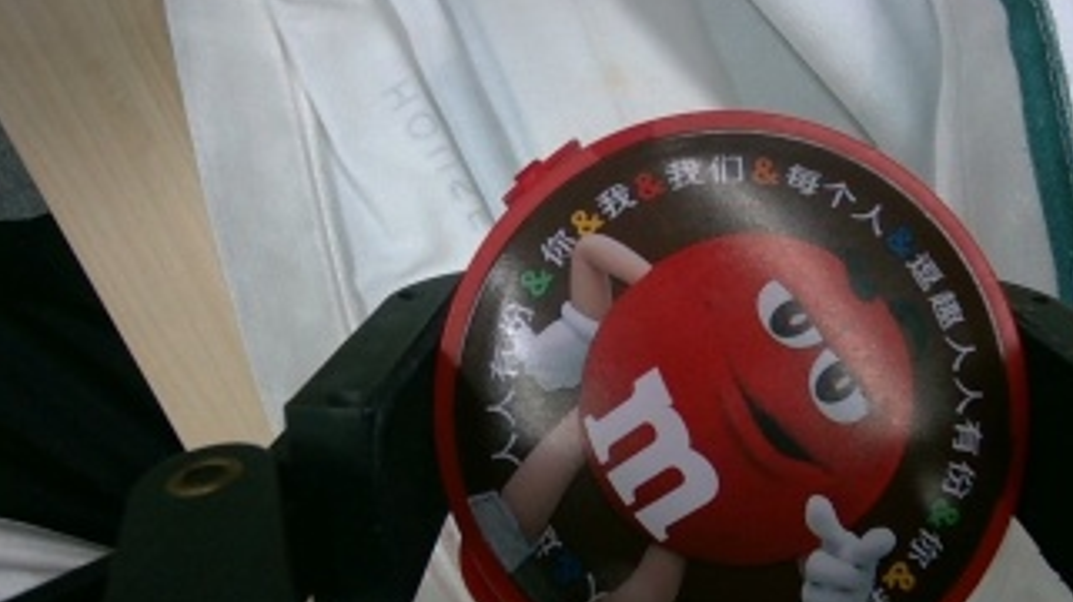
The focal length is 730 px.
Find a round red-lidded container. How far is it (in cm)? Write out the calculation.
Position in the image: (733, 389)
Edge pixels: (439, 391), (1024, 391)
Span in the image = 1024 - 439 = 585 px
Actual span ≈ 5.5 cm
Distance = focal length · actual span / span in the image = 730 · 5.5 / 585 = 6.9 cm
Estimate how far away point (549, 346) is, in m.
0.07
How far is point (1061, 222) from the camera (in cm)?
14.5
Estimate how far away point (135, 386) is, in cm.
28.5
